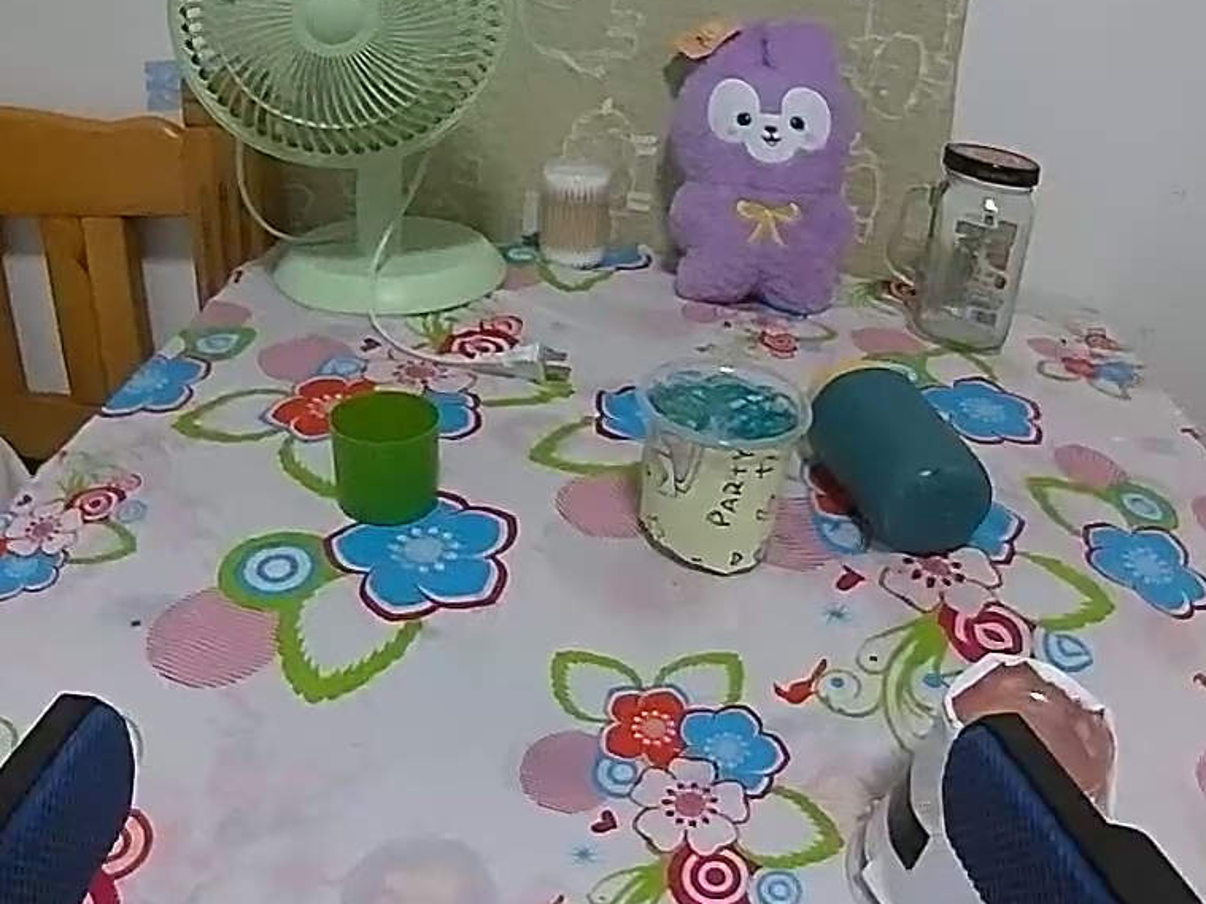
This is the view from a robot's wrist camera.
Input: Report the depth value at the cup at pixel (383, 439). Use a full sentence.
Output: The camera's distance to the cup at pixel (383, 439) comes out to 48.2 cm.
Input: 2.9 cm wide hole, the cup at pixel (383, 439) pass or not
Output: No.
